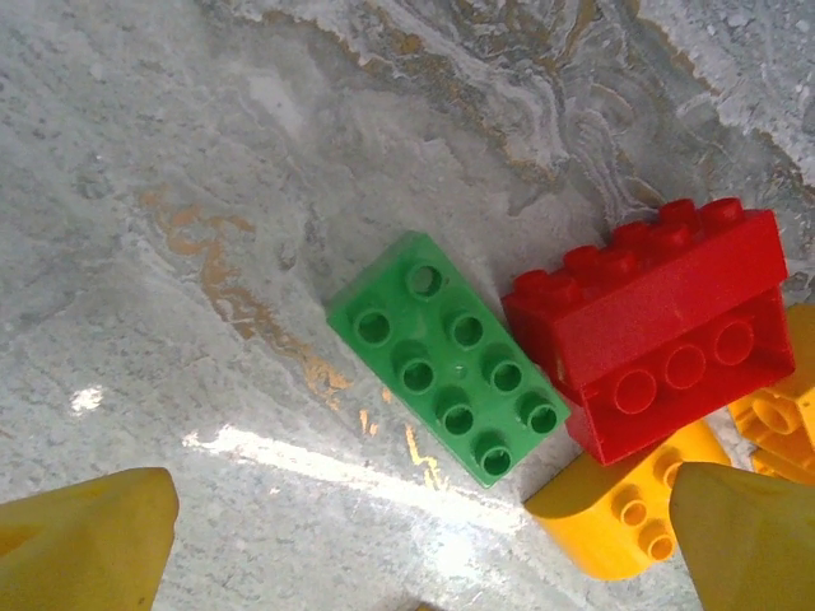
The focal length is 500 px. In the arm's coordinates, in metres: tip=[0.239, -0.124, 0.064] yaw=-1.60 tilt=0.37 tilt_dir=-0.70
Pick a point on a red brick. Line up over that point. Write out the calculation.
Red brick: pixel (662, 325)
Going straight down, the gripper lands at: (378, 402)
Error right in the image ≈ 0.065 m
Error up in the image ≈ 0.025 m
Image right, in the arm's axes = (cos(yaw), sin(yaw)) = (cos(-1.60), sin(-1.60)) = (-0.029, -1.000)
Image up, in the arm's axes = (-sin(yaw), cos(yaw)) = (1.000, -0.029)
Move = error right * image right + error up * image up = 0.065 * (-0.029, -1.000) + 0.025 * (1.000, -0.029) = (0.023, -0.066) m
Goal = tip + move = (0.239, -0.124) + (0.023, -0.066) = (0.262, -0.190) m
Length of the move = sqrt(0.023^2 + (-0.066)^2) = 0.070 m
Lined up before moving (within 0.02 m)? 0.070 >= 0.02, so no
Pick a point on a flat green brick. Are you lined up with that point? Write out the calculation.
Flat green brick: pixel (446, 357)
Going straight down, the gripper lands at: (378, 402)
Error right in the image ≈ 0.014 m
Error up in the image ≈ 0.017 m
Image right, in the arm's axes = (cos(yaw), sin(yaw)) = (cos(-1.60), sin(-1.60)) = (-0.029, -1.000)
Image up, in the arm's axes = (-sin(yaw), cos(yaw)) = (1.000, -0.029)
Move = error right * image right + error up * image up = 0.014 * (-0.029, -1.000) + 0.017 * (1.000, -0.029) = (0.017, -0.014) m
Goal = tip + move = (0.239, -0.124) + (0.017, -0.014) = (0.256, -0.138) m
Length of the move = sqrt(0.017^2 + (-0.014)^2) = 0.022 m
Lined up (within 0.02 m)? 0.022 >= 0.02, so no
